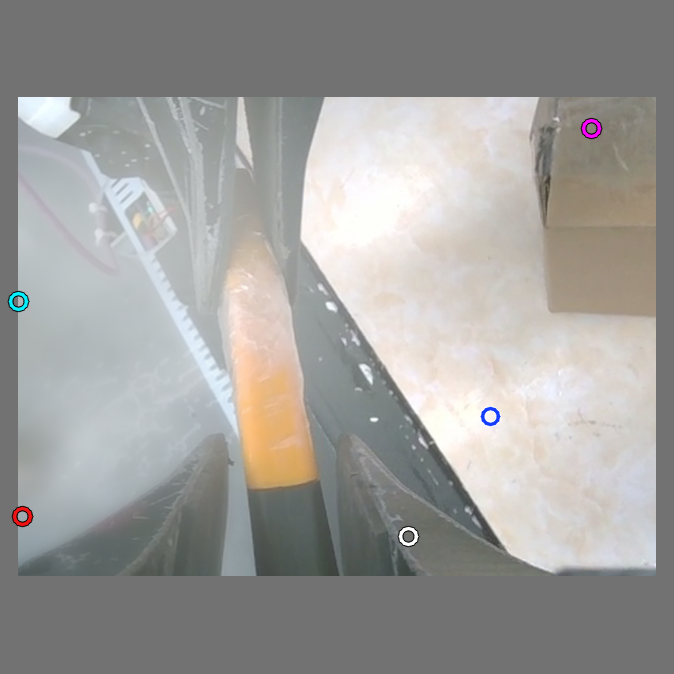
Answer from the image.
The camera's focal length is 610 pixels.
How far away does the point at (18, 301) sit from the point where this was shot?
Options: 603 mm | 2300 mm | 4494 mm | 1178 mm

603 mm

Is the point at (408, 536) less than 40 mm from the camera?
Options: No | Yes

No

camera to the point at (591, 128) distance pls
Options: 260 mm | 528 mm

260 mm

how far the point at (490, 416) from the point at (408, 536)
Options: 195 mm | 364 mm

364 mm

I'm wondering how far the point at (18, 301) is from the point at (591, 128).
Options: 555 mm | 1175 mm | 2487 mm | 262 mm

555 mm

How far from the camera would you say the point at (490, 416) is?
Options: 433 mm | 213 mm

433 mm

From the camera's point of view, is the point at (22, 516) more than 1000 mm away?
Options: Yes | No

No

